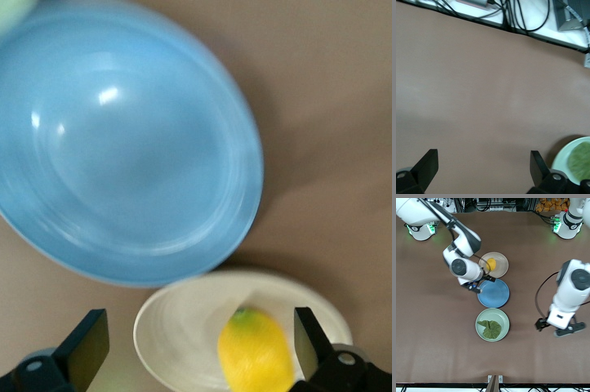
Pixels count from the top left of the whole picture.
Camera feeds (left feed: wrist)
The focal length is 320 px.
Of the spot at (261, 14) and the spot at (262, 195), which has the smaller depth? spot at (261, 14)
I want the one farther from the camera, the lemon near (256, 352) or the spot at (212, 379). spot at (212, 379)
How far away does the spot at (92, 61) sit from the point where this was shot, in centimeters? 20.3
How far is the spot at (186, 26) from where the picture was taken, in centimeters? 19.2
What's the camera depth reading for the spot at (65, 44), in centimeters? 20.0
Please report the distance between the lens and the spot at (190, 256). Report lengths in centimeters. 25.5
